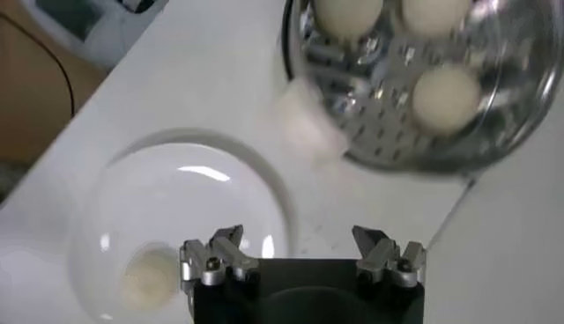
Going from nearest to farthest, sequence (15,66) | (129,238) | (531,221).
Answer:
(129,238) < (531,221) < (15,66)

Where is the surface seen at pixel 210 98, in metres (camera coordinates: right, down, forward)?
(-0.117, -0.105, 0.455)

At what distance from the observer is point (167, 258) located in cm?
45.5

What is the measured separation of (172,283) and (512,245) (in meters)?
0.632

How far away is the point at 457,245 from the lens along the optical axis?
53.7cm

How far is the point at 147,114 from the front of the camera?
43.9 cm

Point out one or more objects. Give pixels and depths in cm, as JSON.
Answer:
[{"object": "plate", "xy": [220, 190], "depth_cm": 45.6}, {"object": "steamer", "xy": [519, 97], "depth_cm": 32.7}]

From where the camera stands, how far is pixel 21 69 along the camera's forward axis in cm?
105.3

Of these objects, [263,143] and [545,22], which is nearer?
[545,22]

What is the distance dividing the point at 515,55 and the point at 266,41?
0.332 meters

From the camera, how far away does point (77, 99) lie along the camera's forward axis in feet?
3.515

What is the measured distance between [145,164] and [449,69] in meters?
0.424

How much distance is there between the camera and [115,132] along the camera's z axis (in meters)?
0.432

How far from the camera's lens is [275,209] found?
0.483 m

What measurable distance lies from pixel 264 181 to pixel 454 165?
27.1 cm

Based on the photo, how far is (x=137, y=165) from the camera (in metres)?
0.427

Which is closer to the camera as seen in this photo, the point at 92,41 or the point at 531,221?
the point at 531,221

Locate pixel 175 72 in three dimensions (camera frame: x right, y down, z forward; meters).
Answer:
(-0.167, -0.141, 0.443)
